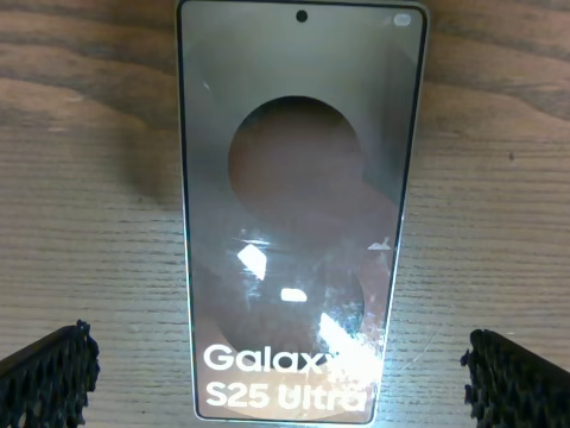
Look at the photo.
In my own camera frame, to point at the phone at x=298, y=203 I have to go up.
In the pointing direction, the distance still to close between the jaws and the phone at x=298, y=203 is 2.0 inches.
